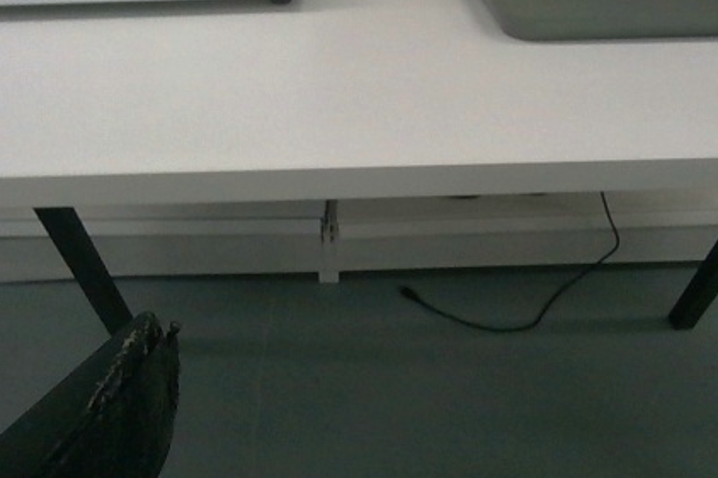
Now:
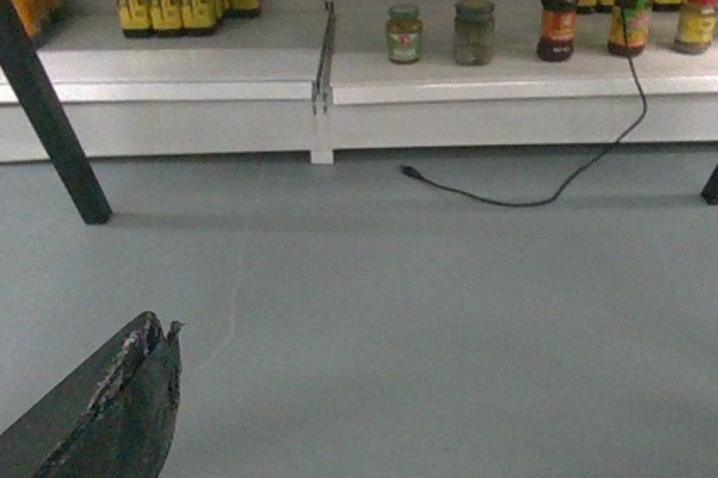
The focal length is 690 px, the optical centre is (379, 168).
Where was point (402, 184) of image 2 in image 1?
[401, 305]
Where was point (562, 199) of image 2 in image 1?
[543, 324]
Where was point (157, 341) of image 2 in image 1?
on the gripper
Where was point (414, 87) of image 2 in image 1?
[411, 221]
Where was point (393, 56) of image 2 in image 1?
hidden
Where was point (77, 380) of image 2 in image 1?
on the gripper
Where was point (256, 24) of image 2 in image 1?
hidden
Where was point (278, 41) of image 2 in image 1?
hidden
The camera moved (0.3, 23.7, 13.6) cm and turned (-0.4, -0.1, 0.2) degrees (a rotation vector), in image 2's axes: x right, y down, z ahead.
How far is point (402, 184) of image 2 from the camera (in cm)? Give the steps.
In image 1: (401, 305)
Lens distortion: small
Corrected for the turn = (401, 305) rotated by (0.4, 0.1, -0.2) degrees = (403, 300)
Disparity in y = 300 - 184 = 116 px
Pixels from centre = 300 - 168 = 132 px
Depth = (focal length * move down - pixels from centre * move ahead) / disparity = (690 * 23.7 - 132 * 13.6) / 116 = (16353 - 1795.2) / 116 = 14557.8 / 116 = 125.5 cm
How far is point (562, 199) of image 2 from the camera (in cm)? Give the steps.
In image 1: (543, 324)
Lens distortion: small
Corrected for the turn = (543, 324) rotated by (0.4, 0.1, -0.2) degrees = (545, 318)
Disparity in y = 318 - 199 = 119 px
Pixels from centre = 318 - 168 = 150 px
Depth = (focal length * move down - pixels from centre * move ahead) / disparity = (690 * 23.7 - 150 * 13.6) / 119 = (16353 - 2040) / 119 = 14313 / 119 = 120.3 cm
